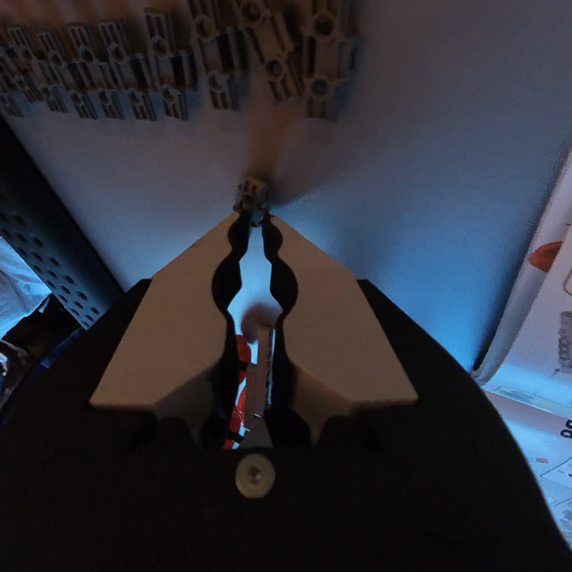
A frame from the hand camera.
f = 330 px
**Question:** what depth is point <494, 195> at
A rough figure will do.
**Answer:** 4 in.

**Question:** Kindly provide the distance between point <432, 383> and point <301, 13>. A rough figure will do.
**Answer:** 4 in.

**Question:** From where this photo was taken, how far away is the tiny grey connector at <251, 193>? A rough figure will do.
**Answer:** 5 in.

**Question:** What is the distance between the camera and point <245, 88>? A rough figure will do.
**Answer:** 4 in.

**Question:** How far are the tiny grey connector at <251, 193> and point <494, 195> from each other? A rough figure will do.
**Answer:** 3 in.

